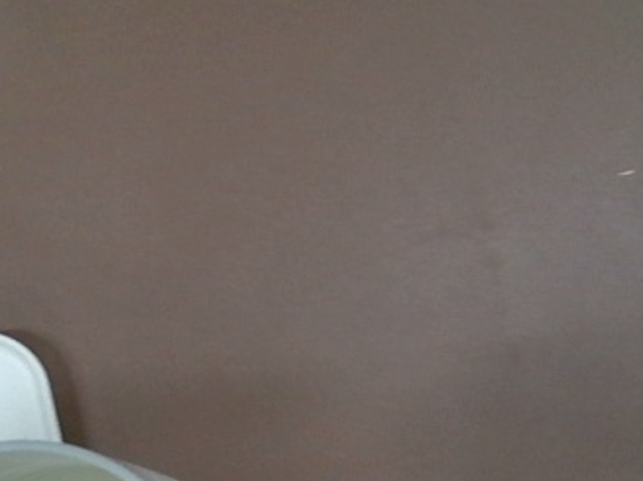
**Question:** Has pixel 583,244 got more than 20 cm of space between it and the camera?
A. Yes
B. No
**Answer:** A. Yes

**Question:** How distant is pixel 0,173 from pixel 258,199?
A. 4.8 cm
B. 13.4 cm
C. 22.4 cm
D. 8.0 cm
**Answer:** B. 13.4 cm

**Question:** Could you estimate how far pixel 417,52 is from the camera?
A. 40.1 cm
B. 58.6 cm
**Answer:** A. 40.1 cm

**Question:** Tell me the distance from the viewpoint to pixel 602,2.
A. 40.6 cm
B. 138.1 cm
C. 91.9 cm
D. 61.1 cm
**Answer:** A. 40.6 cm

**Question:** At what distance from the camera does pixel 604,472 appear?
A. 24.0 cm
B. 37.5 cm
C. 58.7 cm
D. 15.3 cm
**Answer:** B. 37.5 cm

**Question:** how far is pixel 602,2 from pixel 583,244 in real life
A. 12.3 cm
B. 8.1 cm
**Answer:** A. 12.3 cm

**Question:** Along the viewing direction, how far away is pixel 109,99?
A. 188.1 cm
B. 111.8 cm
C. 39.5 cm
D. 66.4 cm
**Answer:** C. 39.5 cm

